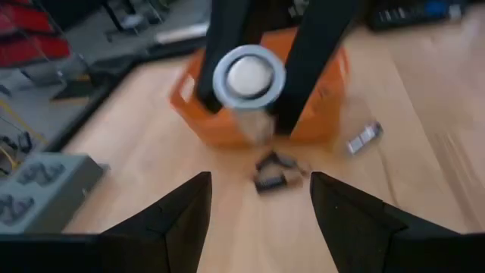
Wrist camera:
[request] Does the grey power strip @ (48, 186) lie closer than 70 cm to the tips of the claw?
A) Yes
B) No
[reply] A) Yes
